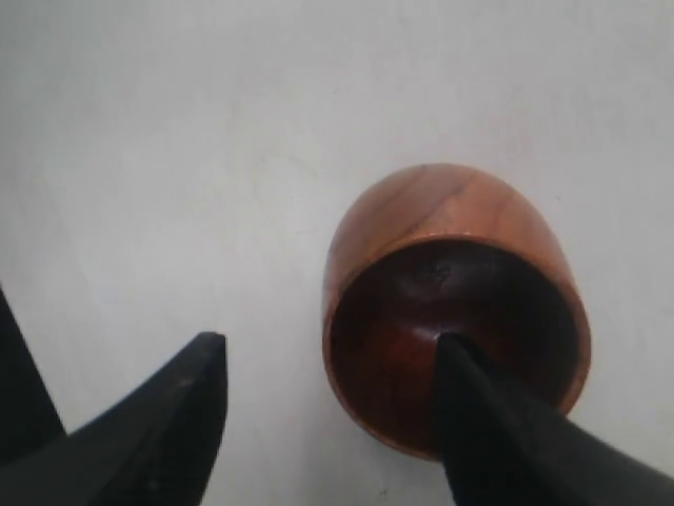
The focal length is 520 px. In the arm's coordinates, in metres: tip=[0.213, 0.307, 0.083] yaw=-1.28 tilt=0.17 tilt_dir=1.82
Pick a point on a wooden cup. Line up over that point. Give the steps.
Wooden cup: at (441, 265)
Spot straight below the gripper: (357, 282)
Error right in the picture: about 0.026 m
Error up in the picture: about 0.004 m
Picture right, in the arm's axes = (cos(yaw), sin(yaw)) = (cos(-1.28), sin(-1.28)) = (0.287, -0.958)
Picture up, in the arm's axes = (-sin(yaw), cos(yaw)) = (0.958, 0.287)
Move = error right * picture right + error up * picture up = 0.026 * (0.287, -0.958) + 0.004 * (0.958, 0.287) = (0.011, -0.024) m
Target = tip + move = (0.213, 0.307) + (0.011, -0.024) = (0.224, 0.283) m
Distance to move = sqrt(0.011^2 + (-0.024)^2) = 0.026 m
Lined up before the move (within 0.02 m)? 0.026 >= 0.02, so no
